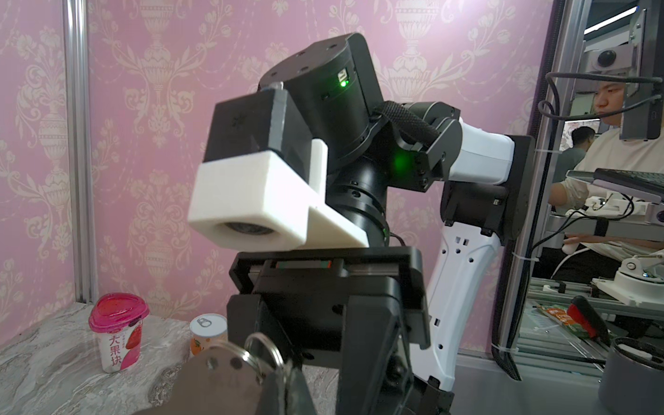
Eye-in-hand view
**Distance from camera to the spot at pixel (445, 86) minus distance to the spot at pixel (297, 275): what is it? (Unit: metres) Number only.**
0.515

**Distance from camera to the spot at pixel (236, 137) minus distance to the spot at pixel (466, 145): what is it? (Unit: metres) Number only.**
-0.233

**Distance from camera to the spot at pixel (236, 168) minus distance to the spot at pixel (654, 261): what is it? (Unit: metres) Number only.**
-1.045

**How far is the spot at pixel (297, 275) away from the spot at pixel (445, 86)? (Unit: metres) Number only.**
0.622

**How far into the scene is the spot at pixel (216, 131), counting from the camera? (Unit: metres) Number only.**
0.100

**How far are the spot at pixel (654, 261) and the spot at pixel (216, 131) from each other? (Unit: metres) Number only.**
1.464

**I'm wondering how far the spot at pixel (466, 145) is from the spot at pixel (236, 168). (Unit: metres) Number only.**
0.287

